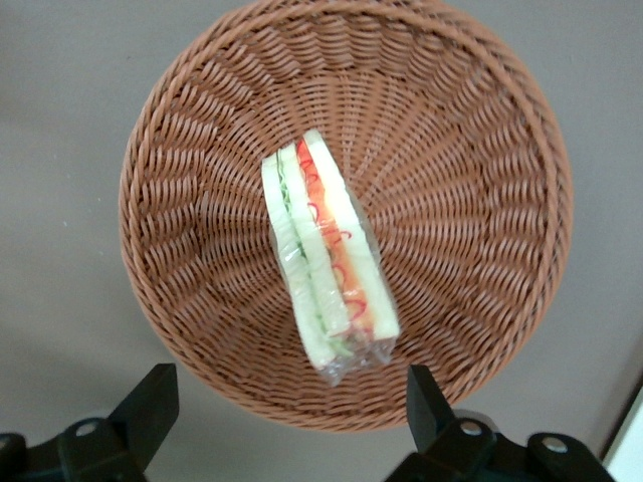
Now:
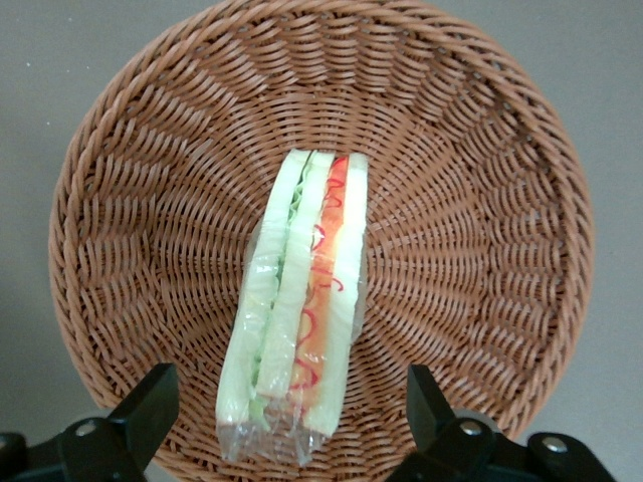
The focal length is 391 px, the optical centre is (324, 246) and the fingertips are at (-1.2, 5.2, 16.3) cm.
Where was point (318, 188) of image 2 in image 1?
[296, 175]
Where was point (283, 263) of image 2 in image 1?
[301, 243]
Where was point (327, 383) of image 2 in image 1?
[372, 303]
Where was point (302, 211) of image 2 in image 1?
[294, 199]
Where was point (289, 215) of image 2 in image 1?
[287, 208]
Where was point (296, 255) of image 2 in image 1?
[307, 232]
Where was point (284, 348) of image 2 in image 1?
[329, 298]
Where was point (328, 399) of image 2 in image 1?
[380, 313]
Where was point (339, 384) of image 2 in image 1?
[381, 298]
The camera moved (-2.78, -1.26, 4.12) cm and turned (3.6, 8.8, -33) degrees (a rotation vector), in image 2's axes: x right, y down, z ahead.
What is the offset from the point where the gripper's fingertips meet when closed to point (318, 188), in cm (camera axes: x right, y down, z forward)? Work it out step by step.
Match in image 1: (296, 175)
Lens distortion: small
Without the rotation = (296, 175) rotated by (-3.6, -8.8, 33) degrees = (275, 177)
Shift in x = 275 - 318 = -43 px
Pixels from centre = 275 - 324 = -49 px
Depth = (focal length * move right - pixels from centre * move ahead) / shift = (391 * (-2.78) - (-49) * 4.12) / (-43) = (-1086.98 - (-201.88)) / (-43) = -885.1 / (-43) = 20.6 cm
Right of the camera = (x - centre x) * depth / focal length = (318 - 324) * 20.6 / 391 = -0.3 cm
Down from the camera = (y - centre y) * depth / focal length = (188 - 246) * 20.6 / 391 = -3.1 cm
From the fingertips = (right, down, depth) - fingertips = (-0.3, -3.1, 20.6) - (-1.2, 5.2, 16.3) = (0.9, -8.3, 4.3) cm
Between the fingers? no
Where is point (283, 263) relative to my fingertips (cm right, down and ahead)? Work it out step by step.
Match in image 1: (301, 243)
Lens distortion: small
Without the rotation = (301, 243) rotated by (-3.6, -8.8, 33) degrees = (242, 237)
Shift in x = 242 - 283 = -41 px
Pixels from centre = 242 - 324 = -82 px
Depth = (focal length * move right - pixels from centre * move ahead) / shift = (391 * (-2.78) - (-82) * 4.12) / (-41) = (-1086.98 - (-337.84)) / (-41) = -749.14 / (-41) = 18.3 cm
Right of the camera = (x - centre x) * depth / focal length = (283 - 324) * 18.3 / 391 = -1.9 cm
Down from the camera = (y - centre y) * depth / focal length = (263 - 246) * 18.3 / 391 = 0.8 cm
From the fingertips = (right, down, depth) - fingertips = (-1.9, 0.8, 18.3) - (-1.2, 5.2, 16.3) = (-0.7, -4.4, 2.0) cm
Between the fingers? no
